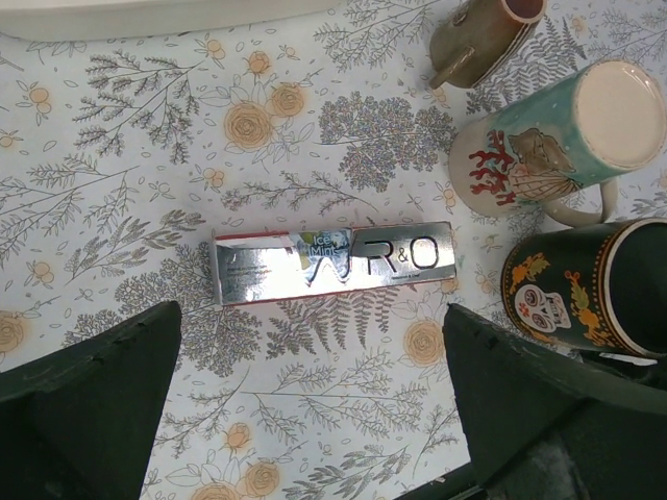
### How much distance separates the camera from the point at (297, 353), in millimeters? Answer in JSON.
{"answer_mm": 363}

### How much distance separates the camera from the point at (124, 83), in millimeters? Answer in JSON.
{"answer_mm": 344}

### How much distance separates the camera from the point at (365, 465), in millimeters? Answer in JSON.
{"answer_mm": 371}

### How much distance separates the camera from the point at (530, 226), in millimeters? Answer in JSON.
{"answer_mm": 434}

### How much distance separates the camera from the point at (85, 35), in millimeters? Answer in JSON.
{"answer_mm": 319}

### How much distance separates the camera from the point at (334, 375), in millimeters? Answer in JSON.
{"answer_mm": 370}

